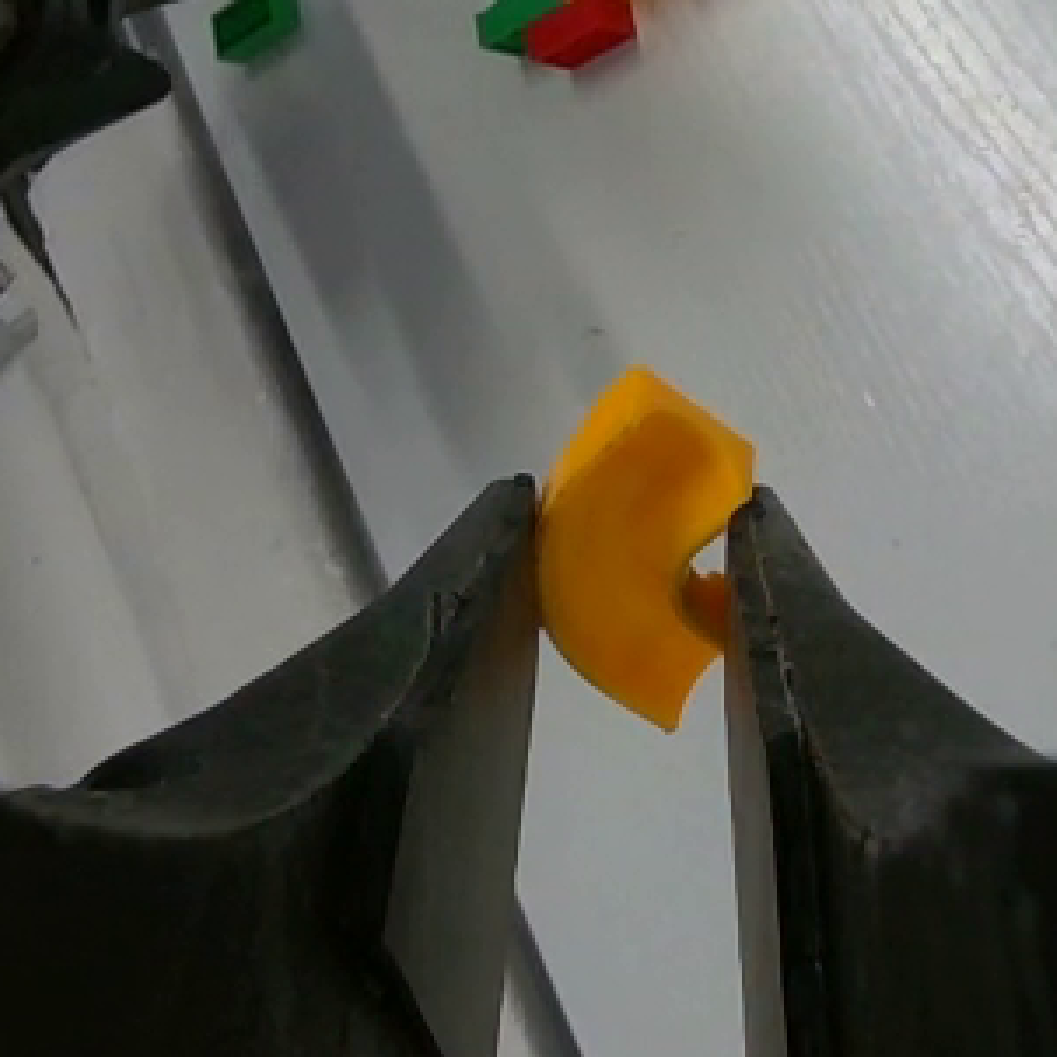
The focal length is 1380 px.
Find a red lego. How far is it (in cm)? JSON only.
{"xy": [589, 26], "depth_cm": 34.1}
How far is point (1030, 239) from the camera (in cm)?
28.6
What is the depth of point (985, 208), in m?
0.293
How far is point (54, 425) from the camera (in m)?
0.541
